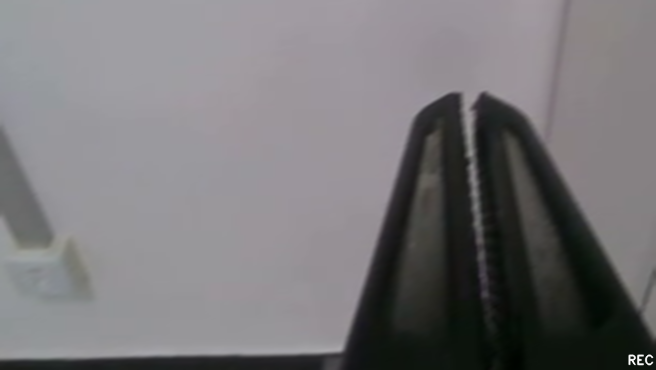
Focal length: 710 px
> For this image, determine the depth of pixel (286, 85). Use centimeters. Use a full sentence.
Pixel (286, 85) is at a depth of 64.1 cm.
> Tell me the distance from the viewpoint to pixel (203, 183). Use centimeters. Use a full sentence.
The estimated depth of pixel (203, 183) from the camera is 73.0 cm.
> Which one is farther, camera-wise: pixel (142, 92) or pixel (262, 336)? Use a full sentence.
Of pixel (142, 92) and pixel (262, 336), the one farther from the camera is pixel (262, 336).
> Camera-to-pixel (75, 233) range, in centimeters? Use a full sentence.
Seen from the camera, pixel (75, 233) lies at a depth of 79.3 cm.
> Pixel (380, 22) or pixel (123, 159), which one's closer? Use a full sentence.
In the comparison between pixel (123, 159) and pixel (380, 22), the closer to the camera is pixel (380, 22).
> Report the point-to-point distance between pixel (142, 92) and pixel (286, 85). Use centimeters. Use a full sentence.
distance from pixel (142, 92) to pixel (286, 85) is roughly 12.8 cm
